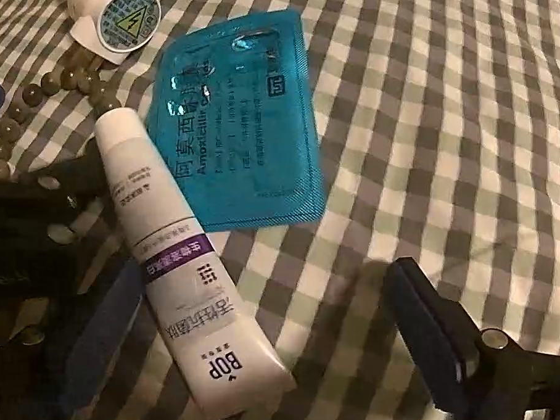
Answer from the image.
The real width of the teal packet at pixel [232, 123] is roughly 6.1cm.
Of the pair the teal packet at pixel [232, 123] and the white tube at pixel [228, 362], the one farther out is the teal packet.
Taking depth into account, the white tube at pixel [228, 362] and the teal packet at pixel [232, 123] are 8.0cm apart.
